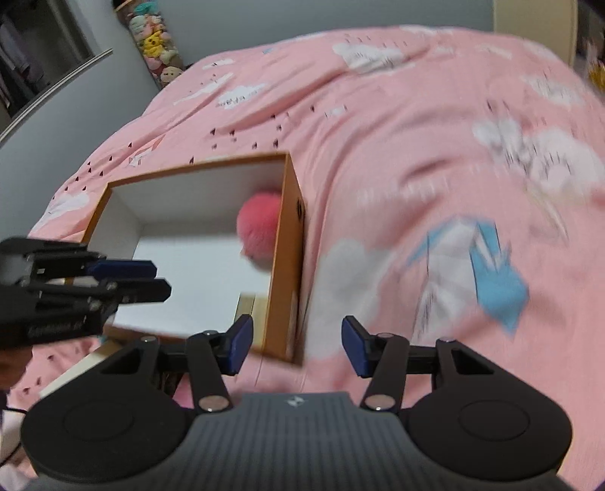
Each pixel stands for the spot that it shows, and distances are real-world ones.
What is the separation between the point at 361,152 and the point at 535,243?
230 millimetres

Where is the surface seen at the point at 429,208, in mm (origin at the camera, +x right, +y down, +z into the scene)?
(120, -41, 235)

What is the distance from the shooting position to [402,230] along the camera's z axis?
0.247 metres

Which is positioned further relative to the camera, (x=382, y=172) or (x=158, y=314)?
(x=158, y=314)

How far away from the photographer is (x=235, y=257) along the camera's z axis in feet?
1.283

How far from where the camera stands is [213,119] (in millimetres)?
607

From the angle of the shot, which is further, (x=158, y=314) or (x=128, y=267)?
(x=158, y=314)

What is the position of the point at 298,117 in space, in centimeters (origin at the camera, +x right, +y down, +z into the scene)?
(0.3, -27.4, 52.5)

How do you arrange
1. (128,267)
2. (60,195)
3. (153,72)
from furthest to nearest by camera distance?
1. (153,72)
2. (60,195)
3. (128,267)

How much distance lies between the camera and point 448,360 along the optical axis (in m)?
0.072

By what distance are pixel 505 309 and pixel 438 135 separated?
224mm

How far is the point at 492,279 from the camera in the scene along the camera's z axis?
0.535ft

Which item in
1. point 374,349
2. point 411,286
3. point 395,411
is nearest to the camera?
point 395,411

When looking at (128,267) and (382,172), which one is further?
(382,172)

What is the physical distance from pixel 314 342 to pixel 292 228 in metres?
0.123

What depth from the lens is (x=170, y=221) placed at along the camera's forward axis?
450 millimetres

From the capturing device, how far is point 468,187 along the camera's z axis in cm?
21.3

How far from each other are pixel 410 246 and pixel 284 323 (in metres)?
0.135

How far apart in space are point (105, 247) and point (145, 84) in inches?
81.39

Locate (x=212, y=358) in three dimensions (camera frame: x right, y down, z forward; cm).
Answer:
(-2.6, 3.2, 8.1)

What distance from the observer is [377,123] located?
0.339m

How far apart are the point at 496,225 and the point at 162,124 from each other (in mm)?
798

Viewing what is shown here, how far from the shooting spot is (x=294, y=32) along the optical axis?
1497 millimetres
